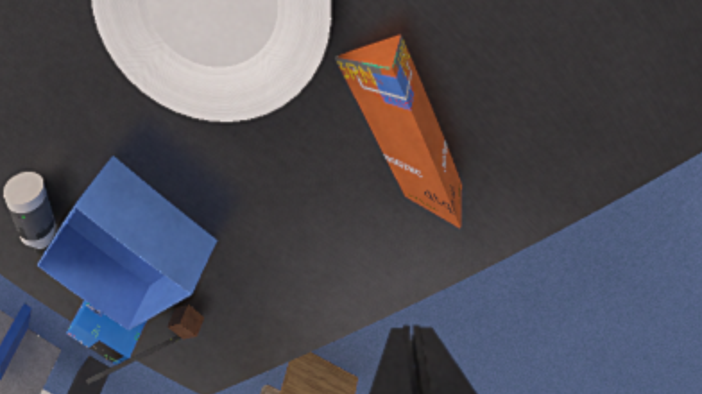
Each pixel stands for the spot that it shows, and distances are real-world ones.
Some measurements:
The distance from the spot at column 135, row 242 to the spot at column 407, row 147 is 26.8 centimetres.
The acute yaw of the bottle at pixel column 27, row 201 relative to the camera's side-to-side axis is 75°.
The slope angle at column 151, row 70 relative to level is 22°.
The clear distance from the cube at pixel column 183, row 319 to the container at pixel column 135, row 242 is 5.0 centimetres.
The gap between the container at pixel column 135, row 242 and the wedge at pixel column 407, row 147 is 21.3 centimetres.
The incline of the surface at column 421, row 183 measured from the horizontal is 46°.
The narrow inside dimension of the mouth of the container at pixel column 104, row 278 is 13.9 centimetres.
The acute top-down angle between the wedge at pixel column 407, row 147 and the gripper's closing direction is 66°.
